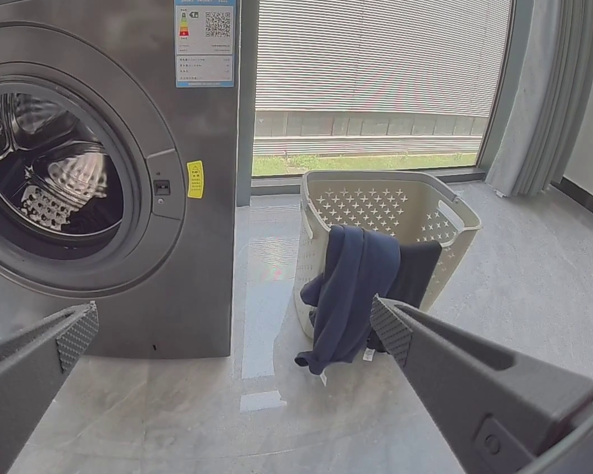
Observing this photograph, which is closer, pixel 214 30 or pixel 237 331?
pixel 214 30

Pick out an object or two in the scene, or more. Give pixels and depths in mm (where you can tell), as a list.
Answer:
- washer (140, 68): 248 mm
- drum (43, 174)

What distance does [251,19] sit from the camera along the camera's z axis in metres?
0.730

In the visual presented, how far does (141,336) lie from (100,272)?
0.627ft

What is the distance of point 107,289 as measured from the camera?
1.471 ft

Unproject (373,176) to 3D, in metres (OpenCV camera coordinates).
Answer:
(0.201, -0.147, 0.746)

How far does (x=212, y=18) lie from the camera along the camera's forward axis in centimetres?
23.7

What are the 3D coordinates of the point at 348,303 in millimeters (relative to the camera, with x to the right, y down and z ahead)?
(93, 118, 536)

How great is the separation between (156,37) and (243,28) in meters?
0.671

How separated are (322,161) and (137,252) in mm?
1068

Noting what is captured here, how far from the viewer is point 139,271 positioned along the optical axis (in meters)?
0.438

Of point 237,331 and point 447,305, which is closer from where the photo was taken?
point 237,331

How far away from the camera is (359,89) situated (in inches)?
45.68

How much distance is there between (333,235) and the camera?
0.515 metres

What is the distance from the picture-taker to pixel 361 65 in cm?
108.9

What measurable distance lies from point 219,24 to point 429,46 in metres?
1.291

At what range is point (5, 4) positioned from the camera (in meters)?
0.143
